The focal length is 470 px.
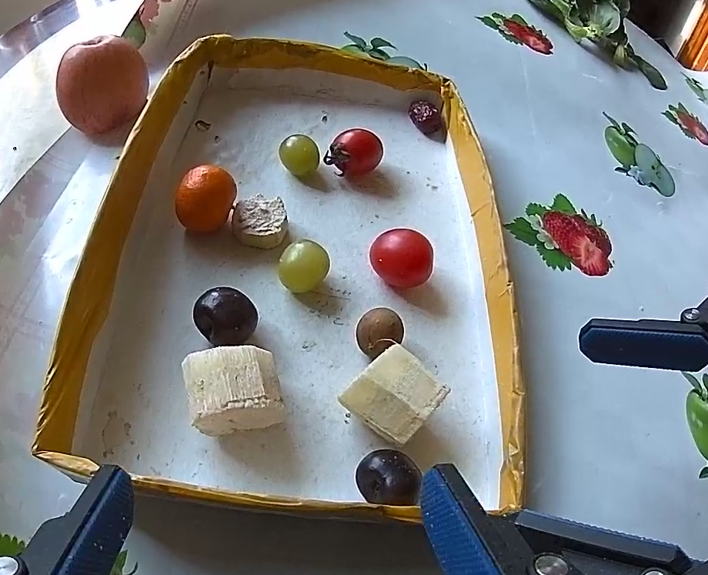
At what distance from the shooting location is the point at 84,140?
0.954ft

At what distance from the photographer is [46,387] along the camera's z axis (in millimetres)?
145

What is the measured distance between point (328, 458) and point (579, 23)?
0.590 meters

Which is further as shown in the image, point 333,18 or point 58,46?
point 58,46

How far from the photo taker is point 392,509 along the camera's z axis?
5.79 inches

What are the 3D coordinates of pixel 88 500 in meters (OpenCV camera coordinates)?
(-0.054, 0.044, 0.080)

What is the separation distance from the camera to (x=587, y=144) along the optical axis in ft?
1.247

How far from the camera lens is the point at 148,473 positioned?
0.563 feet

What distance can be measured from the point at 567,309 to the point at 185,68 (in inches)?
11.02

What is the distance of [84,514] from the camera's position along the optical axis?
0.249ft

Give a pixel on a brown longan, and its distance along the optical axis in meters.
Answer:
(379,328), 0.210 meters

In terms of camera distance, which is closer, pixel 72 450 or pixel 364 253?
pixel 72 450

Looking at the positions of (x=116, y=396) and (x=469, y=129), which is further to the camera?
(x=469, y=129)

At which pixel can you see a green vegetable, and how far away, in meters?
(596, 7), 0.480 meters

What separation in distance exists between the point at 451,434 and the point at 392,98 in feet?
0.807

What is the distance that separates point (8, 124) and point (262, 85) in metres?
0.251

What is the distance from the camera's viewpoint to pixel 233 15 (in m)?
0.375

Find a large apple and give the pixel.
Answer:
[101, 81]

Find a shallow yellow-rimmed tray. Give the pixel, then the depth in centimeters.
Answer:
(498,272), 22.9 centimeters

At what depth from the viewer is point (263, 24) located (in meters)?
0.375

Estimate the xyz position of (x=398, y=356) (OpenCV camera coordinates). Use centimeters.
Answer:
(1.8, 2.8, 19.1)
